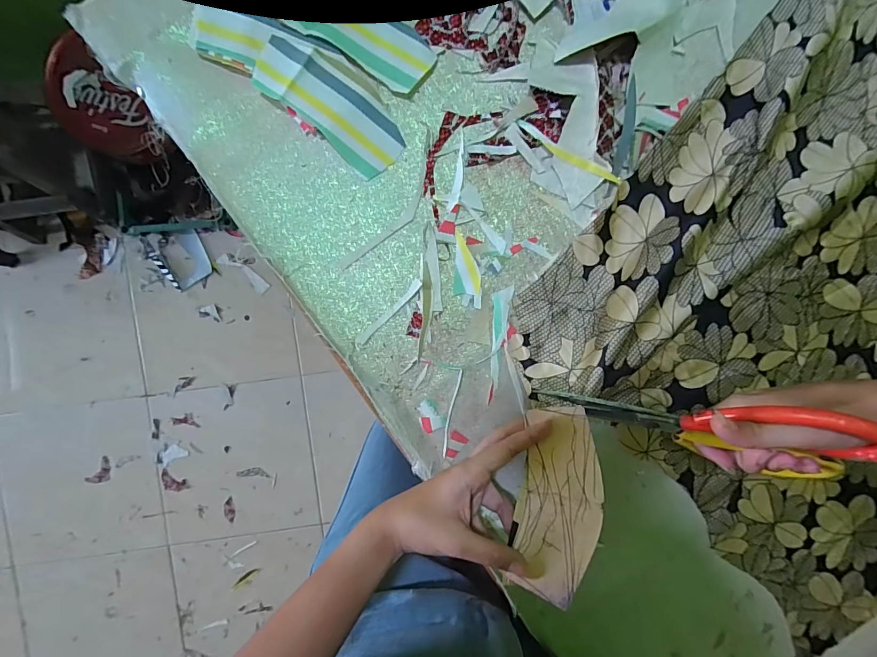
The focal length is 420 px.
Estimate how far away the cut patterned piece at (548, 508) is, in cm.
30.9
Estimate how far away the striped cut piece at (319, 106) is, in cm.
35.1
